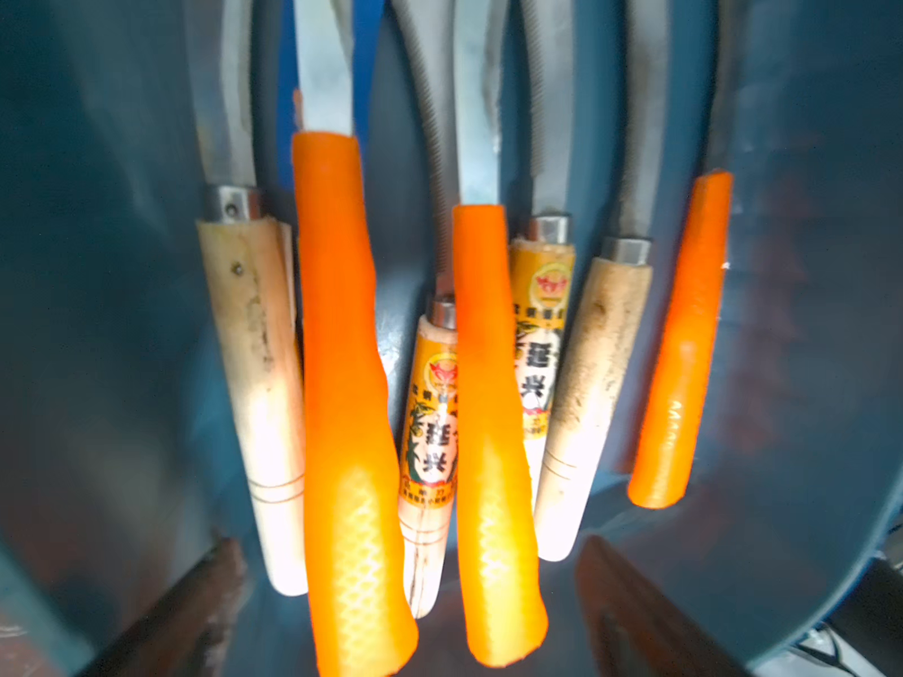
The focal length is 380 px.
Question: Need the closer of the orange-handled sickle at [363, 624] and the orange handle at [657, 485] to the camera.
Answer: orange-handled sickle

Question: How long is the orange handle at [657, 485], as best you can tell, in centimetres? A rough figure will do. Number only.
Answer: 15

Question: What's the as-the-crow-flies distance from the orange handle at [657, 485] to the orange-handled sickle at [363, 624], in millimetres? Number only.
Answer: 155

